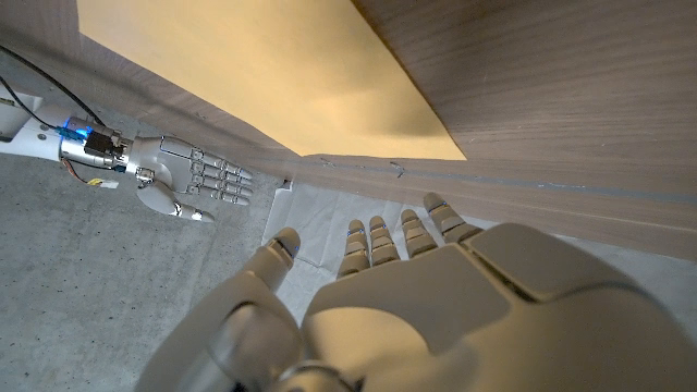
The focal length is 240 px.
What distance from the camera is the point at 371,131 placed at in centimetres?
26.6

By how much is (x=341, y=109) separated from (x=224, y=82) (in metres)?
0.133

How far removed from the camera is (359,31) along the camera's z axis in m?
0.139

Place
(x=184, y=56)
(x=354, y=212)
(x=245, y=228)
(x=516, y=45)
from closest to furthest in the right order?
1. (x=516, y=45)
2. (x=184, y=56)
3. (x=354, y=212)
4. (x=245, y=228)

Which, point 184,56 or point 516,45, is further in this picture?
point 184,56

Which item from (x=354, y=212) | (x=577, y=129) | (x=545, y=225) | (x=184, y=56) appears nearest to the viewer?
(x=577, y=129)

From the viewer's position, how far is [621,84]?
0.119 m

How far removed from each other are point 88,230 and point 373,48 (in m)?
0.891

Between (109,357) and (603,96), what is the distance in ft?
3.942

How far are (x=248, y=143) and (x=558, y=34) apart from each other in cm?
52.6

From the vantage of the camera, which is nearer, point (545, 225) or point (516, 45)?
point (516, 45)

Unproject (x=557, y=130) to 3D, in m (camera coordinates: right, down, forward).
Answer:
(0.147, -0.046, 0.167)

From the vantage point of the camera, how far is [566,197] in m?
0.269

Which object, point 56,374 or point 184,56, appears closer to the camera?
point 184,56

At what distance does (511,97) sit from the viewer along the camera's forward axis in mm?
151

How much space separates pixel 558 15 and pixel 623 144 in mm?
119

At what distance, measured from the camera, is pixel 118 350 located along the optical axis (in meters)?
0.781

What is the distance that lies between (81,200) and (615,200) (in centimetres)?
103.5

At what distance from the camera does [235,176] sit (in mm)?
494

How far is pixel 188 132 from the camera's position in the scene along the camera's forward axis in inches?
25.01

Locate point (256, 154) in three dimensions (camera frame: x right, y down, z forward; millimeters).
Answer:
(-225, -115, 628)

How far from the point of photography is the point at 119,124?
71.6 centimetres

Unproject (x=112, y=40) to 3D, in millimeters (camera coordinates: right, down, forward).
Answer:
(-241, -155, 253)
